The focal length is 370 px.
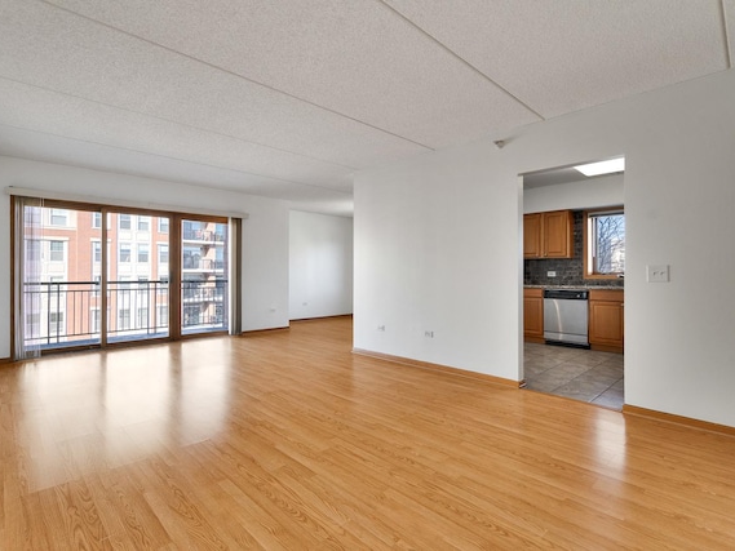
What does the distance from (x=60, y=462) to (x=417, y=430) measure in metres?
2.29

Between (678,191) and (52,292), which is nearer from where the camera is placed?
(678,191)

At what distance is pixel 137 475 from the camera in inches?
80.9

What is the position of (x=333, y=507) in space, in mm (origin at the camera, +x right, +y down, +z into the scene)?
(-167, 1134, 1811)

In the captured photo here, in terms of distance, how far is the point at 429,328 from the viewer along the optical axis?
15.1 ft

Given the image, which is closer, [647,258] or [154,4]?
[154,4]

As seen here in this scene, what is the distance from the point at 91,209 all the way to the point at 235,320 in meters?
2.88

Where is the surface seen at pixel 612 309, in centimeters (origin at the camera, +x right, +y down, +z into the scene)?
(351, 48, 548)

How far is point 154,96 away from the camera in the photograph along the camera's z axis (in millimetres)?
3003

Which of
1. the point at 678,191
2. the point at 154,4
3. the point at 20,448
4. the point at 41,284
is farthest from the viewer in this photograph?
the point at 41,284

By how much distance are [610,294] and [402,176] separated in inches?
137

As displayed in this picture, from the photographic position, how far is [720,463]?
2315 mm

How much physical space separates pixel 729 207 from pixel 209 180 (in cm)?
612

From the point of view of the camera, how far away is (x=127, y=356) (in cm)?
498

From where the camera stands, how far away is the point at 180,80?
2775 millimetres

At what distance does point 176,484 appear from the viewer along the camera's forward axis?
198 cm

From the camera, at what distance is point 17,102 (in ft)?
10.1

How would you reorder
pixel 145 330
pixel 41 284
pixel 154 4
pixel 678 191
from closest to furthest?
1. pixel 154 4
2. pixel 678 191
3. pixel 41 284
4. pixel 145 330

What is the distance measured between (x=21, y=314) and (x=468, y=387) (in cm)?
559

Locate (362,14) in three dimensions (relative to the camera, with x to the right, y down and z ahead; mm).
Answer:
(-33, -1473, 2099)

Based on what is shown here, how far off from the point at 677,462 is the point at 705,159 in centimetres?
215

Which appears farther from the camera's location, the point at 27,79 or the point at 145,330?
the point at 145,330

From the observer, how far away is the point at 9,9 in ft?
6.50
